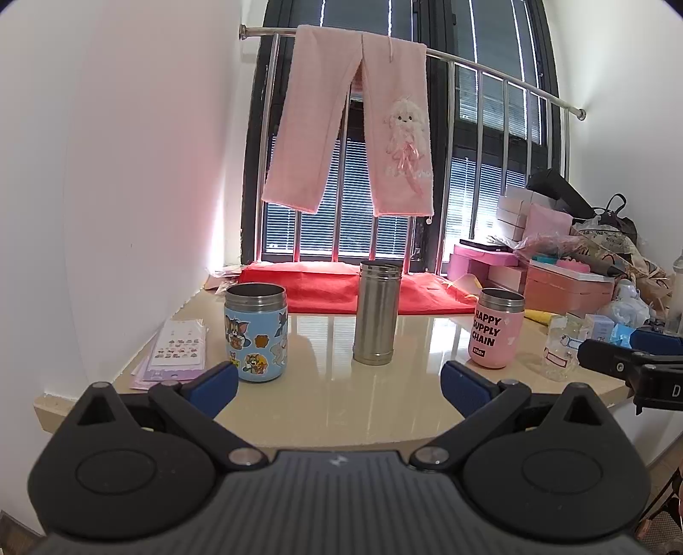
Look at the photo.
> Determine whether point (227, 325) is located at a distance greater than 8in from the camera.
Yes.
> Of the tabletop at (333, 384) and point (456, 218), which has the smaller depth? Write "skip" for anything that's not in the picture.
Should be the tabletop at (333, 384).
